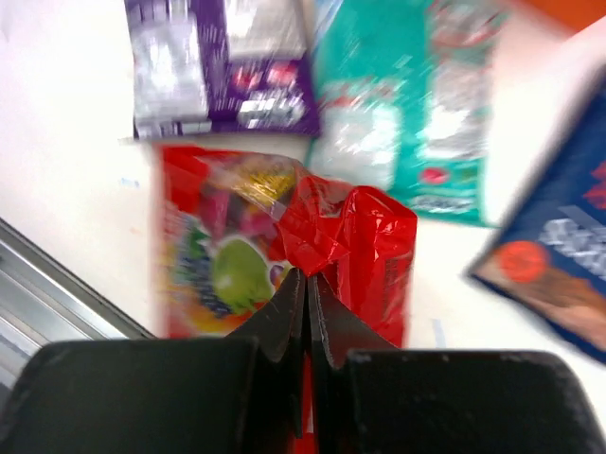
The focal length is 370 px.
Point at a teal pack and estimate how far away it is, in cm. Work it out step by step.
Pixel: (402, 71)
Edges: (319, 97), (489, 113)
Apparent size = sqrt((489 - 319)^2 + (113 - 97)^2) = 171 px
Actual size ≈ 11.2 cm
Distance from the camera = focal length * actual size / apparent size = 370 * 11.2 / 171 = 24.2 cm
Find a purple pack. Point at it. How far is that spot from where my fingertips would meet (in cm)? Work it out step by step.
Where the fingertips would meet: at (307, 277), depth ≈ 14.9 cm
Purple pack: at (222, 65), depth ≈ 23.6 cm
Ahead = object depth - fingertip depth = 23.6 - 14.9 = 8.7 cm
Right of the fingertips ≈ -5.5 cm
Down from the fingertips ≈ -12.5 cm
Straight-line distance = sqrt(ahead^2 + right^2 + down^2) = sqrt(8.7^2 + (-5.5)^2 + (-12.5)^2) = 16.2 cm
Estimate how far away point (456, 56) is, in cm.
23.6
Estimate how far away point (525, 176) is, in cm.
26.8
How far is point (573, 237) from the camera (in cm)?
25.7
